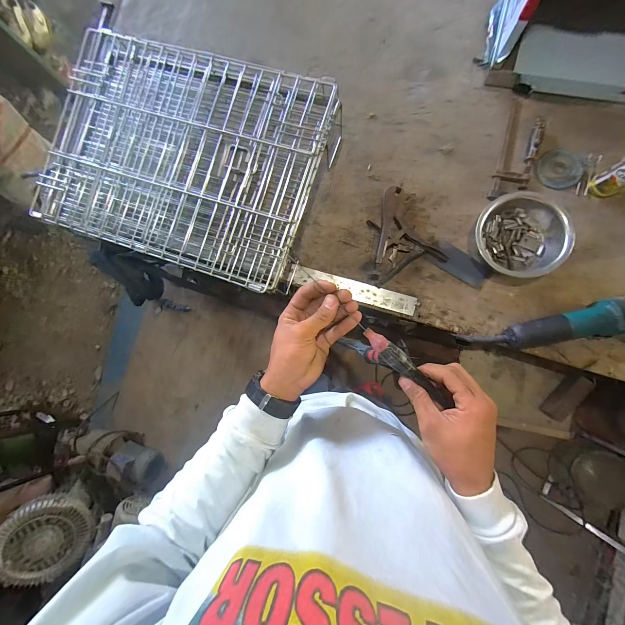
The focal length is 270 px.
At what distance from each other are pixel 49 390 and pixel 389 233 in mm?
2355

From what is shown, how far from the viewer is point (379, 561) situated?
0.191 m

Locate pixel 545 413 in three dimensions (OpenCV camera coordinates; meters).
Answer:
(0.583, 0.254, 0.683)

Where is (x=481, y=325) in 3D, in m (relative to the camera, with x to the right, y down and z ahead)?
(0.384, 0.029, 0.620)

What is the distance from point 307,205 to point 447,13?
1.654 feet

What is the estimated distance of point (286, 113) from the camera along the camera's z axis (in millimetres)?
586

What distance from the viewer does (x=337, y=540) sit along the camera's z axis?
0.640ft

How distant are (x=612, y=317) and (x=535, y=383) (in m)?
0.212

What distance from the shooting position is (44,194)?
67.0 cm

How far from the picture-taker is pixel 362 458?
11.50 inches

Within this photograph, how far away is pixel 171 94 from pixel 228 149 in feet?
0.687

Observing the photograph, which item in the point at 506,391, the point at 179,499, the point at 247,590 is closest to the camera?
the point at 247,590

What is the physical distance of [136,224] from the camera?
2.081 feet

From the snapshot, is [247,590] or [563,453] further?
[563,453]

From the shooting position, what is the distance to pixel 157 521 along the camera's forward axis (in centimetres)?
29.8

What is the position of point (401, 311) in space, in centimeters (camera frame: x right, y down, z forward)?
(21.4, -0.3, 65.3)

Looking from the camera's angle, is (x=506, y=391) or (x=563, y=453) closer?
(x=506, y=391)

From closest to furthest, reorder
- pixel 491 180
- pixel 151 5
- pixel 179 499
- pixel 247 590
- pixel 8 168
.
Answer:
1. pixel 247 590
2. pixel 179 499
3. pixel 491 180
4. pixel 151 5
5. pixel 8 168

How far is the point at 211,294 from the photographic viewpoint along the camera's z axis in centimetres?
148.2

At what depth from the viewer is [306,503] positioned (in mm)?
230

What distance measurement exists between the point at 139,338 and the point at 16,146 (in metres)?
1.537

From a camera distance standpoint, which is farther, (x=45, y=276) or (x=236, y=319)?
(x=45, y=276)

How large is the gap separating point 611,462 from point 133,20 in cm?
240.1
